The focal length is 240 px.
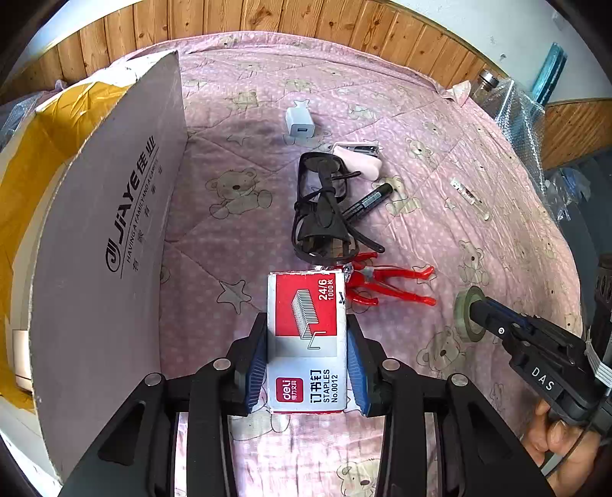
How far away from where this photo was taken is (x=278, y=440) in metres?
0.131

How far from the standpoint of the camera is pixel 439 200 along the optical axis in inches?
10.48

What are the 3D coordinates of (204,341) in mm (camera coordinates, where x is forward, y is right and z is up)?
(153, -75, -61)

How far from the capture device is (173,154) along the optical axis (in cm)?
18.7

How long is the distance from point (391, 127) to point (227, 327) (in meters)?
0.366

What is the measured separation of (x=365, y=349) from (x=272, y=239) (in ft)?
0.436

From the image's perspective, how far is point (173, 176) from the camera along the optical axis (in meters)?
0.196

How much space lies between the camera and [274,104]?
0.289 metres

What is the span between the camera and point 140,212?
5.09 inches

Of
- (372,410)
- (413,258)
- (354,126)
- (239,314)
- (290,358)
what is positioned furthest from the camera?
(354,126)

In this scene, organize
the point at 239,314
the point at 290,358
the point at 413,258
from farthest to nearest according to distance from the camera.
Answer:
the point at 413,258, the point at 239,314, the point at 290,358

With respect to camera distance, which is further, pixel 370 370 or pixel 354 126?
pixel 354 126

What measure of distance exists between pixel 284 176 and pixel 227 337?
0.164 metres

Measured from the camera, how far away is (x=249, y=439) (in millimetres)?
128

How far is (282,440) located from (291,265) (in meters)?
0.140

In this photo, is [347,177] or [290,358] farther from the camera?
[347,177]

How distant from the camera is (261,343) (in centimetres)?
9.7

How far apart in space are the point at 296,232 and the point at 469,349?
0.207 metres

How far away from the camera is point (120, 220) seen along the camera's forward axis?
0.336ft

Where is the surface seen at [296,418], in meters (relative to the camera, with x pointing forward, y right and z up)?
(0.141, -0.007, -0.114)

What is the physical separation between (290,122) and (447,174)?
0.247 m

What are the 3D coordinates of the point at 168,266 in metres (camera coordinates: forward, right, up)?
(0.171, -0.113, -0.006)

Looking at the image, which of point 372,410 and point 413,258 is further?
point 413,258
